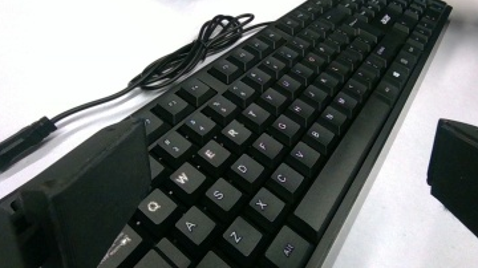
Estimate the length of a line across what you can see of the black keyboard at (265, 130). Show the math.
Physical size ≈ 12.8 cm
Edges: (177, 85), (364, 181)
Size in pixels = √((364 − 177)² + (181 − 85)²) = 210 px
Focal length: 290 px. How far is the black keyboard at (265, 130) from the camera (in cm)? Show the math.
Distance from the camera = focal length × physical size ÷ size in pixels = 290 × 12.8 ÷ 210 = 17.7 cm
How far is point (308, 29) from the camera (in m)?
0.252
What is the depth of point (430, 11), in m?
0.329
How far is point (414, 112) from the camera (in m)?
0.229
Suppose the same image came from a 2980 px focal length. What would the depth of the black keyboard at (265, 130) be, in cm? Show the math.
Distance from the camera = focal length × physical size ÷ size in pixels = 2980 × 12.8 ÷ 210 = 181.6 cm
